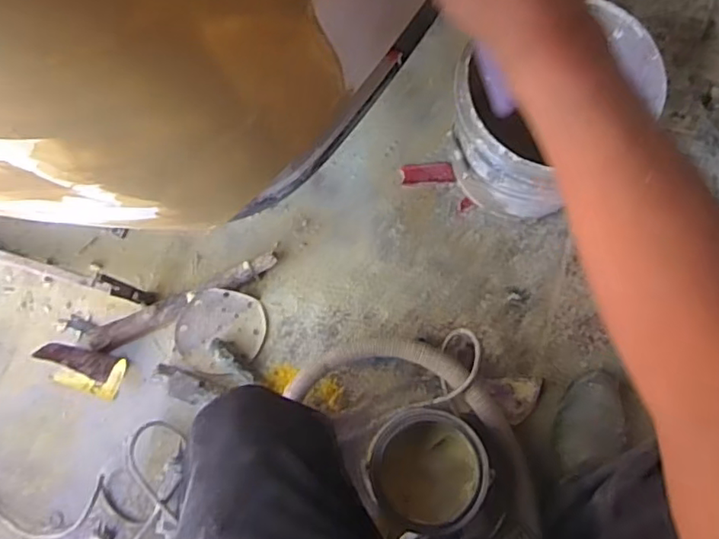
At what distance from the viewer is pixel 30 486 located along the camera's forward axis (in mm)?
925

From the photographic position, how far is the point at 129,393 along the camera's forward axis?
0.941 meters

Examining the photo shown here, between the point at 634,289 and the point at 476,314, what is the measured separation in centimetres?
60.3

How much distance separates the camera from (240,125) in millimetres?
363

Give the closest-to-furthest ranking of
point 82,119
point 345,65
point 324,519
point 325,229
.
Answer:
1. point 82,119
2. point 345,65
3. point 324,519
4. point 325,229

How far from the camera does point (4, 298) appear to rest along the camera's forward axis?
98.5 centimetres

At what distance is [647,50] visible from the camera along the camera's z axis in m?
0.750

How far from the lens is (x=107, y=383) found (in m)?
0.939

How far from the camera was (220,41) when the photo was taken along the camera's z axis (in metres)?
0.293

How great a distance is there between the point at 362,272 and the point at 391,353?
0.158 meters

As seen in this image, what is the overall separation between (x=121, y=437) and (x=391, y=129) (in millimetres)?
664

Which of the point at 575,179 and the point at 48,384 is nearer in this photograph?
the point at 575,179

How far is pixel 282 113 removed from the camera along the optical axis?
394 millimetres

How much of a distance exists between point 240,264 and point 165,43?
2.268ft

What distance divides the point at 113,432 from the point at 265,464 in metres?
0.410

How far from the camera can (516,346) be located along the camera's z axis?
3.034 feet

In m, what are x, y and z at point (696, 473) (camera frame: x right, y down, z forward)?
(0.182, 0.110, 0.314)

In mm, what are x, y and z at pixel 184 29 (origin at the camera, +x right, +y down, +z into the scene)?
(-82, -113, 277)

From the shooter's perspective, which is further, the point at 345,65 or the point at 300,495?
the point at 300,495

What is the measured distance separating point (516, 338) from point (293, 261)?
379 mm

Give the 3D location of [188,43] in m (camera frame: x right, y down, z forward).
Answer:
(-0.082, -0.109, 0.283)

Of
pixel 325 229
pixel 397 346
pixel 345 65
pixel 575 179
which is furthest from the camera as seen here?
pixel 325 229

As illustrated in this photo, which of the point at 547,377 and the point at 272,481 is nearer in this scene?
the point at 272,481
